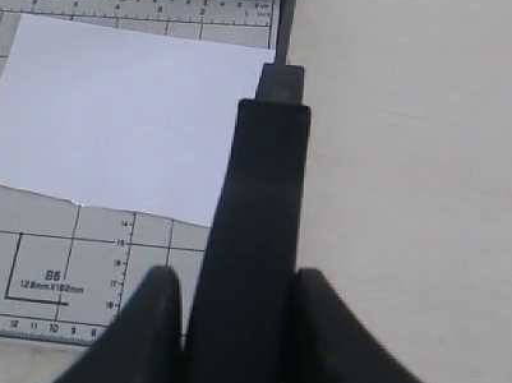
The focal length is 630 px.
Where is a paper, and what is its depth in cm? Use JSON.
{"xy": [105, 116], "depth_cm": 34.6}
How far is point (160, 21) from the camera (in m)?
0.363
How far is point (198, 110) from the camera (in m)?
0.341
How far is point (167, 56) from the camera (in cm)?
35.4
